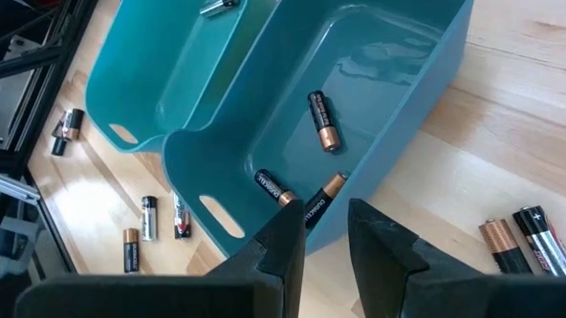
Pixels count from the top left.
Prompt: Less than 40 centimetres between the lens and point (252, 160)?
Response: yes

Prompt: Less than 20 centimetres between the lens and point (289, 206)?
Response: yes

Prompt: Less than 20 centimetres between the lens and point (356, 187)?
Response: yes

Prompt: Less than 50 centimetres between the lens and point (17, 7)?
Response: no

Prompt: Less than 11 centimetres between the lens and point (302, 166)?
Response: no

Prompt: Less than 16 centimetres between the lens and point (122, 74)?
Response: no

